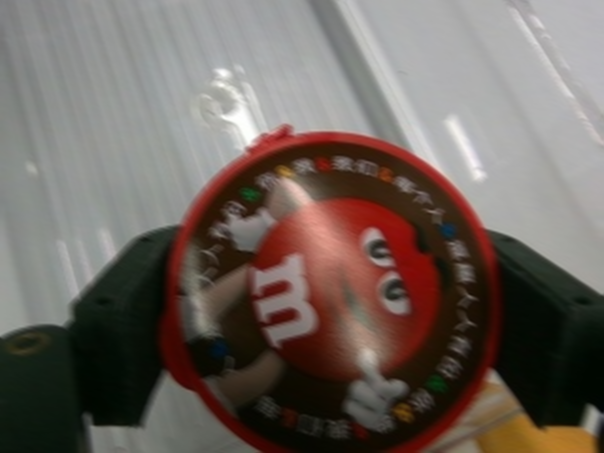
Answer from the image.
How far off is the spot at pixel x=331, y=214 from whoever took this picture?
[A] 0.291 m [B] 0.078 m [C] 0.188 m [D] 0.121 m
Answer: [B] 0.078 m
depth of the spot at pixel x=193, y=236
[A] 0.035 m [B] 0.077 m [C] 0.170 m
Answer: [B] 0.077 m
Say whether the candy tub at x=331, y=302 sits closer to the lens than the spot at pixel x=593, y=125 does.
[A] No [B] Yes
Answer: [B] Yes
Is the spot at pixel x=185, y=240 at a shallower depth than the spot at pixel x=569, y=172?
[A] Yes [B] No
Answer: [A] Yes
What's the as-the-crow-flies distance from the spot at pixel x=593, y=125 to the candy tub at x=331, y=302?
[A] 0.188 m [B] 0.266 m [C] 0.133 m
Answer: [A] 0.188 m
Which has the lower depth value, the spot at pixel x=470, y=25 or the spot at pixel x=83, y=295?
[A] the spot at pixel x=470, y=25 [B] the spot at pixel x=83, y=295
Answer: [B] the spot at pixel x=83, y=295
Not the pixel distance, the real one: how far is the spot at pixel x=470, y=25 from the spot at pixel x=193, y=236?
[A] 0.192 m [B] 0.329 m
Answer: [A] 0.192 m
